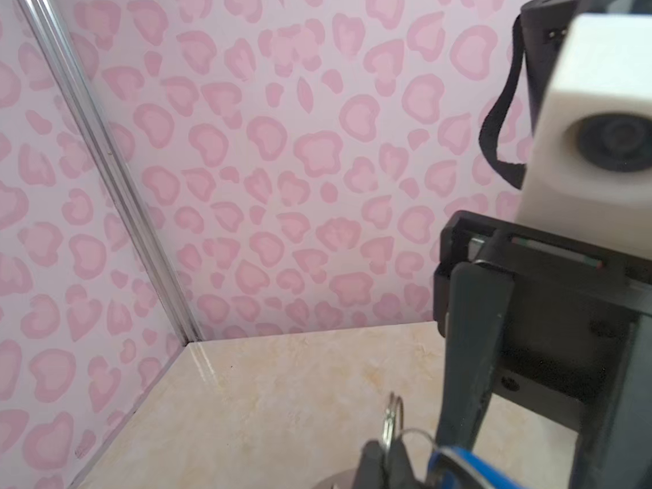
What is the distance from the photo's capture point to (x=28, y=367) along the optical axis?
612mm

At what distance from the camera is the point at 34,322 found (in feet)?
2.05

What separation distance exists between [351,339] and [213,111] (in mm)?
450

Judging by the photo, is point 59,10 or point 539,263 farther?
point 59,10

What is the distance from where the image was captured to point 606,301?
10.6 centimetres

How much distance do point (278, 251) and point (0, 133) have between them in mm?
434

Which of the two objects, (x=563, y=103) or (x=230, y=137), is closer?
(x=563, y=103)

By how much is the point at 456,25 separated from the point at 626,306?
0.57 meters

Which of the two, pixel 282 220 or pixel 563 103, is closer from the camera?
pixel 563 103

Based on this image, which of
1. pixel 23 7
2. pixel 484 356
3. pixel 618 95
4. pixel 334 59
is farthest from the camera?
pixel 23 7

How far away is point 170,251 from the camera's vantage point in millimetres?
841

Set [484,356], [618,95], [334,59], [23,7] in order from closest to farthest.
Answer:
[618,95] < [484,356] < [334,59] < [23,7]

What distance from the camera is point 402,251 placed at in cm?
73.1

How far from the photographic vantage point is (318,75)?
63.6 cm

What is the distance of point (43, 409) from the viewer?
2.041 ft

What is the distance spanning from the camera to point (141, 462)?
611 millimetres

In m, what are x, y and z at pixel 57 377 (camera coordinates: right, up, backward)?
(-0.395, -0.186, -0.645)

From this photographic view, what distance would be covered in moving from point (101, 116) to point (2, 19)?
0.16 metres

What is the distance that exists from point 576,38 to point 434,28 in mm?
581

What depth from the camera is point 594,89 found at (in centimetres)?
6.9

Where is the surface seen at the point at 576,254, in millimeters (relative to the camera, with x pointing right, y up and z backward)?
(87, -3, -122)

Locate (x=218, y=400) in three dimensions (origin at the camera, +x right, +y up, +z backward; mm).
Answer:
(-172, -244, -679)
